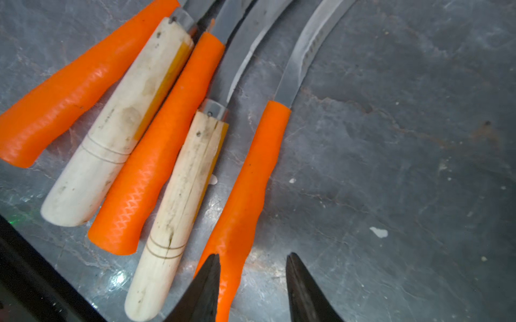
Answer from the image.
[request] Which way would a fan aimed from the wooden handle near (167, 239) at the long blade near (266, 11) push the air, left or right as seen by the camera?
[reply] right
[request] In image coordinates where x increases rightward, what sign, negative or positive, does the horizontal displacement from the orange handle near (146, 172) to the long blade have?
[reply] positive
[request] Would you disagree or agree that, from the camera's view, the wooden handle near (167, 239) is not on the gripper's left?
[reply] disagree
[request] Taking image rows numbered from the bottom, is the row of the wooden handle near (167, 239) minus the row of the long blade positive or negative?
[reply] negative
